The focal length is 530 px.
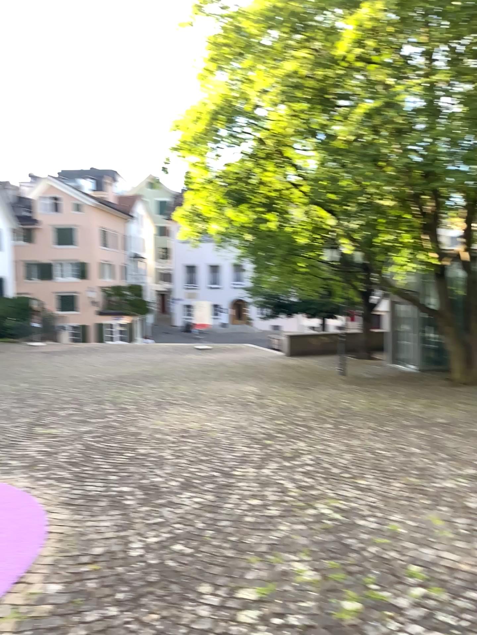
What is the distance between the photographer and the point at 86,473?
460cm

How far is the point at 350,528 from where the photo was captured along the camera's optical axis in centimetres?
317

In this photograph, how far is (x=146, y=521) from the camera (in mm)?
3424

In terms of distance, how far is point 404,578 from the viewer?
2.56 metres

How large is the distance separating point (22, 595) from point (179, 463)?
7.46ft

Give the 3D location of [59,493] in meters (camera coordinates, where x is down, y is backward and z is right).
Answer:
(1.41, -4.06, -1.37)

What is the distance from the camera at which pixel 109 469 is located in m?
4.73

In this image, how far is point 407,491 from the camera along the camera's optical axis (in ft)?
12.5

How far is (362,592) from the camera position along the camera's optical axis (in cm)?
244

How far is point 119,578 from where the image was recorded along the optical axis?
267cm

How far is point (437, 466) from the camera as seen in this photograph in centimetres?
442

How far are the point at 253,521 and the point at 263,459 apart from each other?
148 cm

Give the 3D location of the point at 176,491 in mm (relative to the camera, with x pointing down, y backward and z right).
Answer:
(1371, -4000, -463)

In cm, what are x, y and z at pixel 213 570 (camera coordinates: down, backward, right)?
(133, -270, -12)
